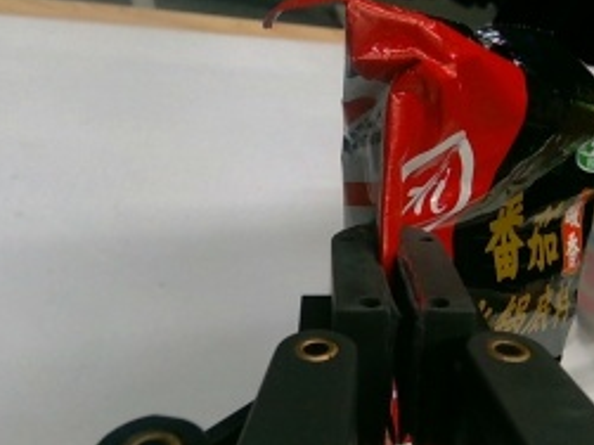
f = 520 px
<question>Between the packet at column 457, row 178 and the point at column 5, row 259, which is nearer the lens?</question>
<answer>Pretty sure it's the packet at column 457, row 178.</answer>
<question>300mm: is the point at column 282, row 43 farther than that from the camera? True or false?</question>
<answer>True.</answer>
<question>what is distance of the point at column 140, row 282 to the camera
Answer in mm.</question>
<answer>268mm from the camera.</answer>
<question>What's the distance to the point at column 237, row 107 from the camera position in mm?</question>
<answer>Depth: 380mm.</answer>
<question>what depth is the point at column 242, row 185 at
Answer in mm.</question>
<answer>Around 331mm.</answer>
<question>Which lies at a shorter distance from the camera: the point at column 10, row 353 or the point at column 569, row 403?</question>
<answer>The point at column 569, row 403, it seems.</answer>
